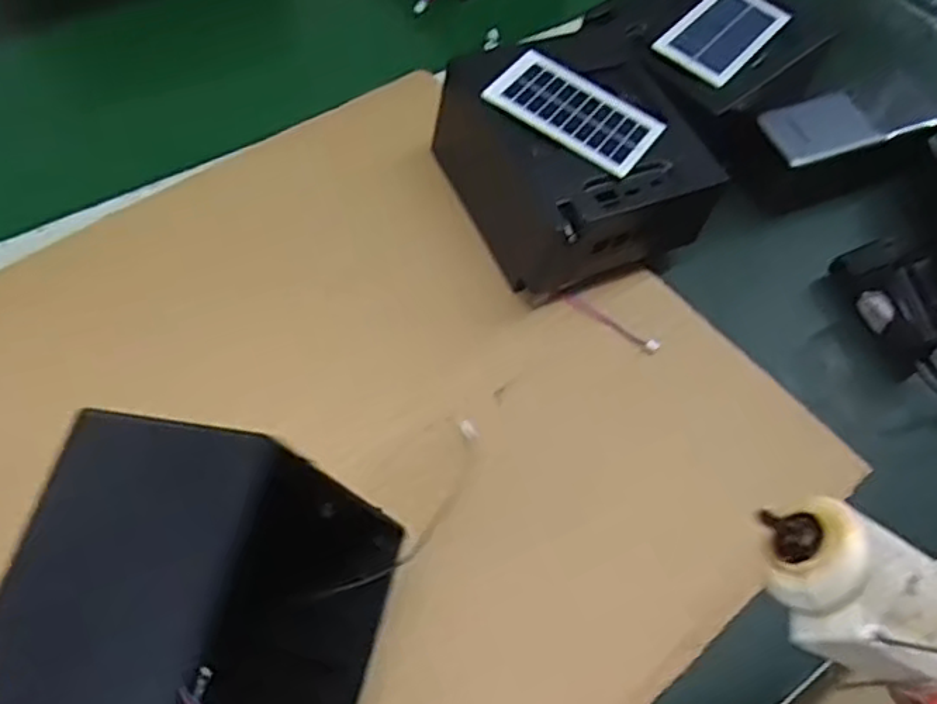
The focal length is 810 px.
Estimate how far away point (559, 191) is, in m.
0.455
